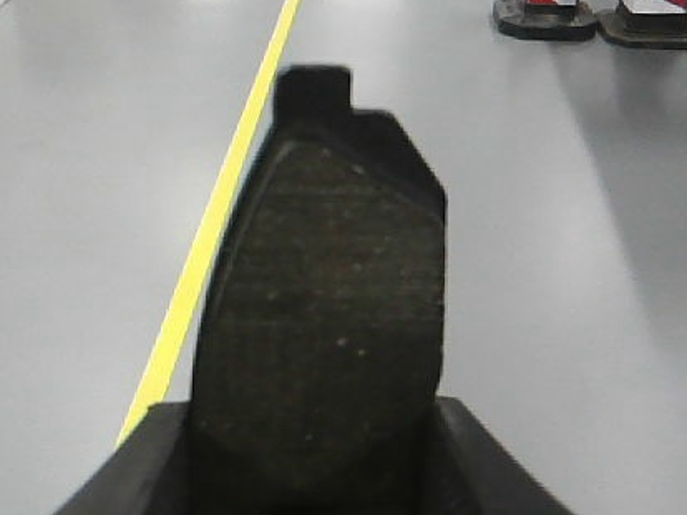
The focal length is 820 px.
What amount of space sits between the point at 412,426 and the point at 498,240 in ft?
6.322

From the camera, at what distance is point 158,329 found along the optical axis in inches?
65.91

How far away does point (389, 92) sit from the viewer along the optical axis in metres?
2.706

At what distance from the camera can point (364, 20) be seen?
3.265 meters

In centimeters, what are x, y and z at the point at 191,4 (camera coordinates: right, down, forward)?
(-63.1, -105.3, 338.3)

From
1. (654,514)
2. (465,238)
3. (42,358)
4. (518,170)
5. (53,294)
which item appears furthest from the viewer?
(518,170)

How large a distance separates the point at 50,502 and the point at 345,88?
1.344 metres

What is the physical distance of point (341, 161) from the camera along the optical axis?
11.6cm

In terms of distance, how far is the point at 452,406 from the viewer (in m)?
0.125

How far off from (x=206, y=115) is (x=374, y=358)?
2.478 metres

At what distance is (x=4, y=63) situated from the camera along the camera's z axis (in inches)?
111.08

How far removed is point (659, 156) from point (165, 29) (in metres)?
1.841

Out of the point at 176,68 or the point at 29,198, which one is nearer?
the point at 29,198

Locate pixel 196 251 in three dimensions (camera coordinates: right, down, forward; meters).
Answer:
(-0.346, -0.014, 1.915)

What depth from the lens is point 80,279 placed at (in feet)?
5.922

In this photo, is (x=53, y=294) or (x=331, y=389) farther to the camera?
(x=53, y=294)

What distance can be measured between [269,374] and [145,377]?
150.6 centimetres

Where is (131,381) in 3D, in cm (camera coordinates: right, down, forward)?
(-40.4, 23.7, 155.0)

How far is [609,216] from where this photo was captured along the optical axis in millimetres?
2114

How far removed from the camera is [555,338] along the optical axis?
1718mm

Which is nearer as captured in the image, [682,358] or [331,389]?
[331,389]

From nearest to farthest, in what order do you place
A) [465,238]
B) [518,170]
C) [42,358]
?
[42,358] → [465,238] → [518,170]

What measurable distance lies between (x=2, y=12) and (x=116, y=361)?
7.377 feet
